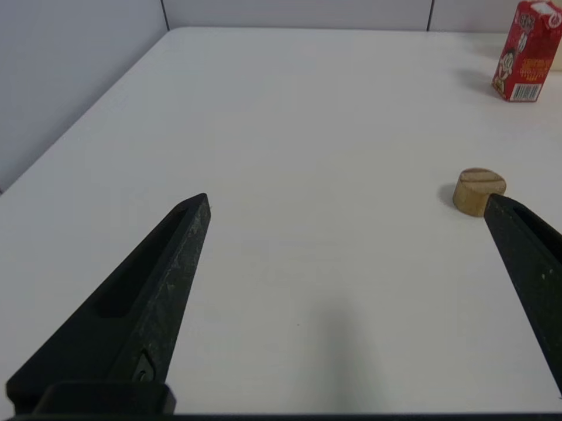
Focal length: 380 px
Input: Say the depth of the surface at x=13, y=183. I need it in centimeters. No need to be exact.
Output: 31 centimeters
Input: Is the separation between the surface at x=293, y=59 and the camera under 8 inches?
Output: no
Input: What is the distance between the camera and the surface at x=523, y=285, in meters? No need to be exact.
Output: 0.10 meters
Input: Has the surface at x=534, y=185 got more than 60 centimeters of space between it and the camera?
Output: no
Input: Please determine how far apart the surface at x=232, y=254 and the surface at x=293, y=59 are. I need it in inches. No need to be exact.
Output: 13 inches
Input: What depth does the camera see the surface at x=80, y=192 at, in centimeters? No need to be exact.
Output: 30 centimeters
